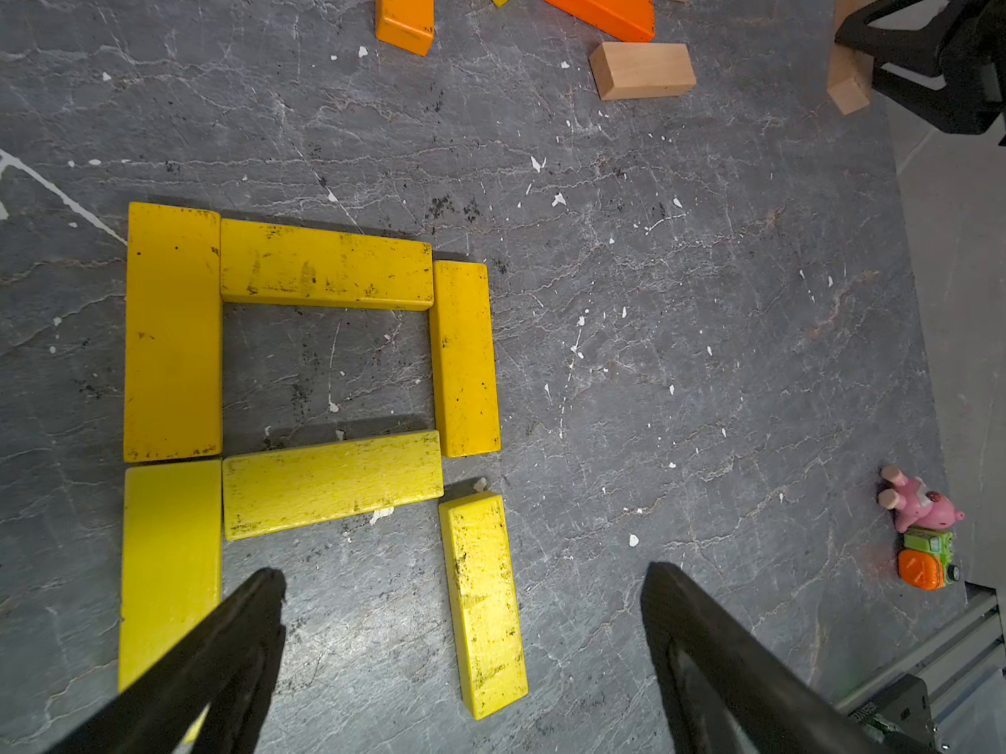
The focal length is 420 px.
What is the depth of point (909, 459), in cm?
42.5
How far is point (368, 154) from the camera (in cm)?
21.4
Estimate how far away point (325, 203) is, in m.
0.202
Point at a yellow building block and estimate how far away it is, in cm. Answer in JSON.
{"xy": [171, 372], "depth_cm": 15.6}
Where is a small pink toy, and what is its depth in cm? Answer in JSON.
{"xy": [926, 509], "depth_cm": 37.5}
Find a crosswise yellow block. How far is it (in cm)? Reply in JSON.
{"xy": [293, 488], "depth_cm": 16.9}
